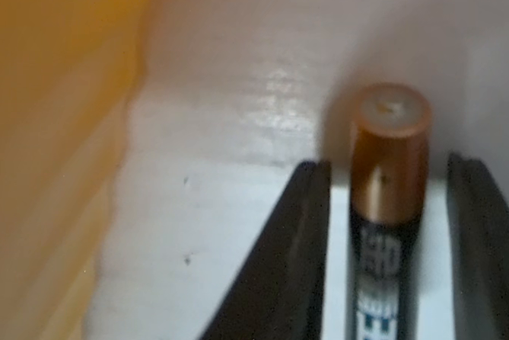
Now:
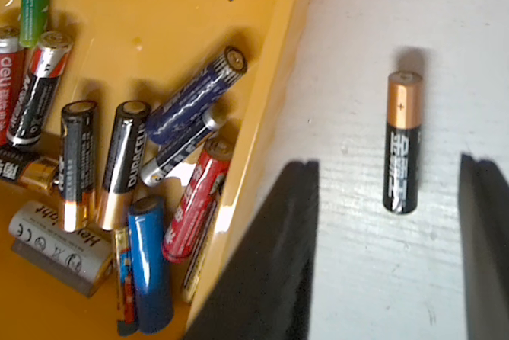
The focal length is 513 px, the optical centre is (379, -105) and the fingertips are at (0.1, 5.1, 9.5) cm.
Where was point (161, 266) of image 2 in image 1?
out of view
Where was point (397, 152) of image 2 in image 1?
[376, 268]
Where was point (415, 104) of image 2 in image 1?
[415, 169]
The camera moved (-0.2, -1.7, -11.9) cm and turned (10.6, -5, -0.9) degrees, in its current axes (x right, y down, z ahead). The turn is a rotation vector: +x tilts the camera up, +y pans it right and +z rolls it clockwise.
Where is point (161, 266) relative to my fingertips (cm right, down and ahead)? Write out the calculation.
Same point in image 1: out of view, so can't triangulate
Depth: about 21.6 cm
Right of the camera: about -9.2 cm
Down from the camera: about 14.6 cm
From the fingertips = (right, down, depth) - fingertips = (-9.2, 14.6, 21.6) - (0.1, 5.1, 9.5) = (-9.3, 9.5, 12.1) cm
If I closed now, would that point be between the fingertips? no
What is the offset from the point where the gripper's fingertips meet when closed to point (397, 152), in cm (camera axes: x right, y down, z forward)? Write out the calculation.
Same point in image 1: (376, 268)
Lens distortion: small
With the camera's turn undone = (376, 268) rotated by (-10.6, 5, 0.9) degrees = (417, 440)
Shift in y = 440 - 152 = 288 px
Pixels from centre = 440 - (-105) = 545 px
Depth = (focal length * move down - pixels from centre * move ahead) / shift = (513 * (-1.7) - 545 * (-11.9)) / 288 = (-872.1 - (-6485.5)) / 288 = 5613.4 / 288 = 19.5 cm
Right of the camera: about 0.7 cm
Down from the camera: about 9.1 cm
From the fingertips = (right, down, depth) - fingertips = (0.7, 9.1, 19.5) - (0.1, 5.1, 9.5) = (0.6, 4.0, 10.0) cm
If I closed now, would that point be between the fingertips? no
